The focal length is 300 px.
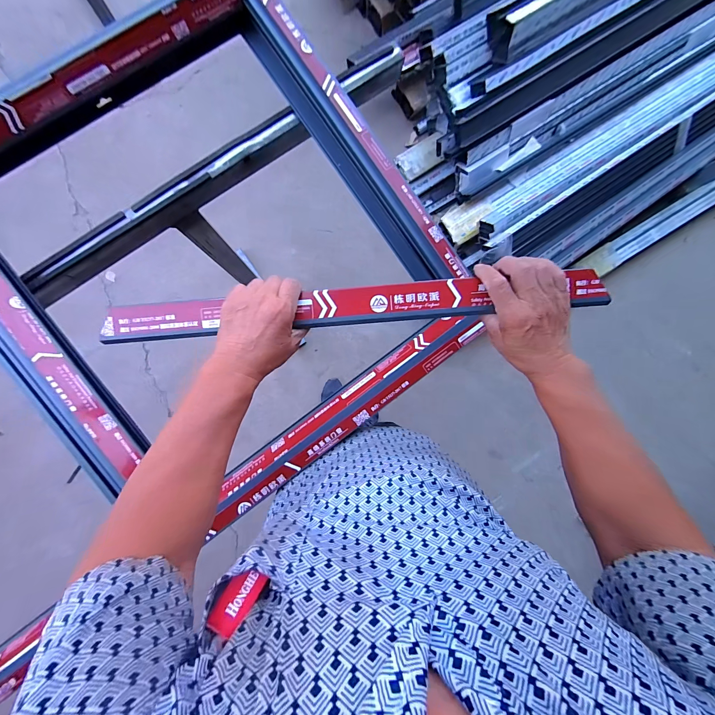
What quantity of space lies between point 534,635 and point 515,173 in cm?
156.5

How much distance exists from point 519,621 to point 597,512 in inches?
9.17

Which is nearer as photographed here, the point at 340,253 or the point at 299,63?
the point at 299,63

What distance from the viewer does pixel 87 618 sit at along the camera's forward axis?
8.33 inches

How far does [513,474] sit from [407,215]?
4.796 feet

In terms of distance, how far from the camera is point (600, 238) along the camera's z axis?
128.6 centimetres

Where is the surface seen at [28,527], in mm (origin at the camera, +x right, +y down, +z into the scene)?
(-1666, 861, 1533)

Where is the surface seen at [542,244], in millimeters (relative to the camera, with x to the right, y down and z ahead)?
(760, -465, 1244)

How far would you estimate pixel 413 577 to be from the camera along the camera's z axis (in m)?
0.21

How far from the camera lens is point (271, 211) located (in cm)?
126.4

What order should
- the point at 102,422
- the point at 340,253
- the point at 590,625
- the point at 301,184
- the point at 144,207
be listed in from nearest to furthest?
the point at 590,625 → the point at 102,422 → the point at 144,207 → the point at 301,184 → the point at 340,253

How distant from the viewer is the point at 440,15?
1.13 metres

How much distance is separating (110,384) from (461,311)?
1547 mm

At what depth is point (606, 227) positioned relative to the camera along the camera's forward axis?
1.27 m

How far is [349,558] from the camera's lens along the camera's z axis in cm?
23.6

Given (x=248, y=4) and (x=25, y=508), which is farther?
(x=25, y=508)

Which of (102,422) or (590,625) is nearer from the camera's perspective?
(590,625)

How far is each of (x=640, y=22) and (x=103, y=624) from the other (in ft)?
7.03

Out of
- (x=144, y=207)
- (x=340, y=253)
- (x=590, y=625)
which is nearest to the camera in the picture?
(x=590, y=625)

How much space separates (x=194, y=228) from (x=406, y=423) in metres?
1.23

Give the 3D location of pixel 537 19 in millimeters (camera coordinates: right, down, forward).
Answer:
(605, -1138, 1020)

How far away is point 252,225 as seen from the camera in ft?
4.11

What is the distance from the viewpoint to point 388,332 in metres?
1.38
